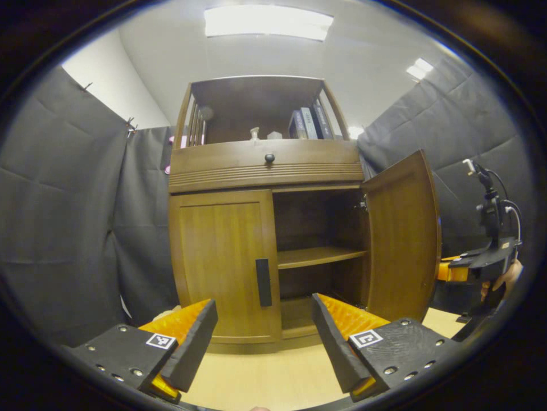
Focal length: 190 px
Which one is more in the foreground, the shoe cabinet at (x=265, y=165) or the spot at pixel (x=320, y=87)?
The shoe cabinet at (x=265, y=165).
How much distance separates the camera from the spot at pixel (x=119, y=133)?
About 432 millimeters.
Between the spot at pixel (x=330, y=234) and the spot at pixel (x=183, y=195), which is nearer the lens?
The spot at pixel (x=183, y=195).
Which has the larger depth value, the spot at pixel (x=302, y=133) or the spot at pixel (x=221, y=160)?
The spot at pixel (x=302, y=133).
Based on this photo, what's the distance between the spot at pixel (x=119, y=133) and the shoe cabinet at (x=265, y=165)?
About 608 millimeters.
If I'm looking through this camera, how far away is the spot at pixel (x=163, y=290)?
About 456 millimeters.
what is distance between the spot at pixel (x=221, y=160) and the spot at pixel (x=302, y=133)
About 223 millimeters.
